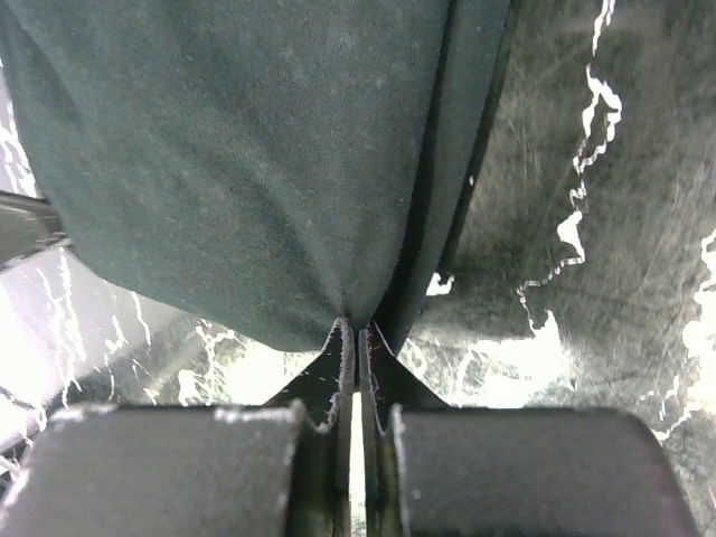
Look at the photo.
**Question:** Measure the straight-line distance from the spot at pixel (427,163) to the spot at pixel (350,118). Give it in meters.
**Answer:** 0.026

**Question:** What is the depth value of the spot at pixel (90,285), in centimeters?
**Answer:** 22.9

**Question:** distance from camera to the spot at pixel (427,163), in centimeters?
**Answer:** 12.7

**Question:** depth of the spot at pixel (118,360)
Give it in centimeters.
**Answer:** 24.6

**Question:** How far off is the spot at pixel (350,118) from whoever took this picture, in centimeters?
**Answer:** 12.6

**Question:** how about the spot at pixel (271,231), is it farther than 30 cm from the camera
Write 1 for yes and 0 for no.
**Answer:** 0

